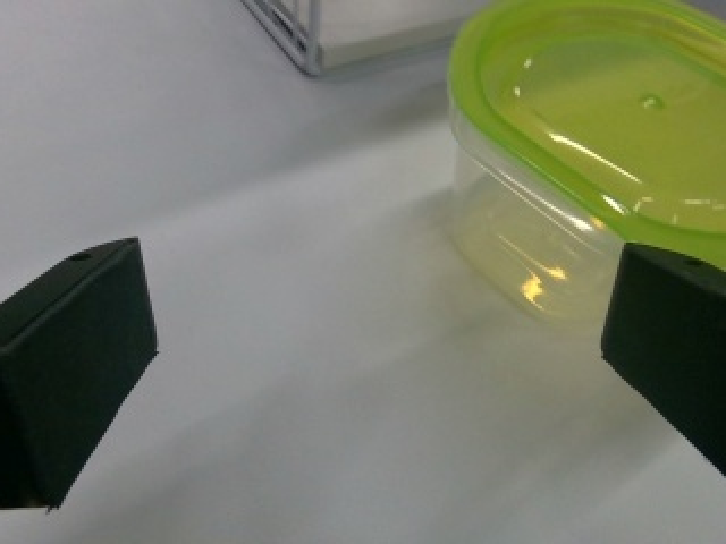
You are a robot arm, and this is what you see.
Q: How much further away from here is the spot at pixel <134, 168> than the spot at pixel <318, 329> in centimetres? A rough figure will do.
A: 3 cm.
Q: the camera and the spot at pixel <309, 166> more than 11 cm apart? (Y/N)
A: Y.
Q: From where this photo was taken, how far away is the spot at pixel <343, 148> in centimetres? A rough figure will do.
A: 19 cm.
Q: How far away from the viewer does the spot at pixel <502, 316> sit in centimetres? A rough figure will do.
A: 16 cm.
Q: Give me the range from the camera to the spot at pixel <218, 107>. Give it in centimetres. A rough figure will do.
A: 20 cm.
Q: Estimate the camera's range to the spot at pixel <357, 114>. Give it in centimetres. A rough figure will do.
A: 20 cm.
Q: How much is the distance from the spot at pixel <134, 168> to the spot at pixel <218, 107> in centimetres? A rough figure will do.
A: 4 cm.
